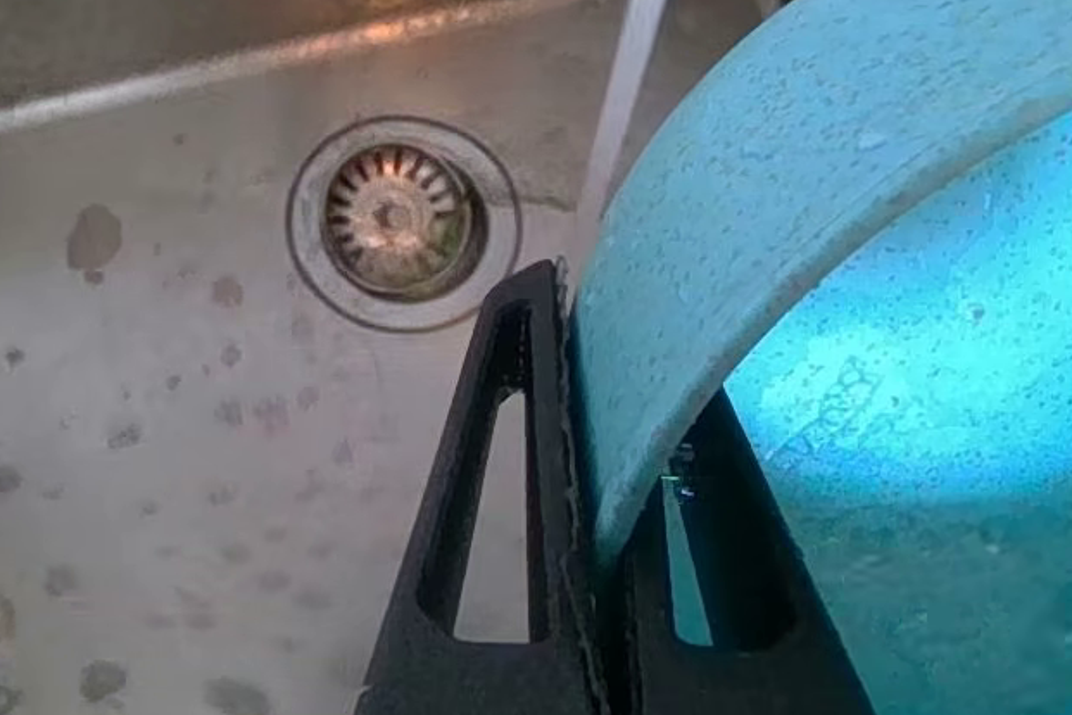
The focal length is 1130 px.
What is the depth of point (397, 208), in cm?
59.8
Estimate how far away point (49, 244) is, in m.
0.565
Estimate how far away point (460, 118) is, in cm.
61.7
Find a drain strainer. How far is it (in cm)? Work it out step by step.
Pixel: (399, 196)
Edge pixels: (289, 223), (518, 223)
Span in the image = 518 - 289 = 229 px
Physical span ≈ 12.1 cm
Distance = focal length × physical span / span in the image = 1130 × 12.1 / 229 = 59.7 cm
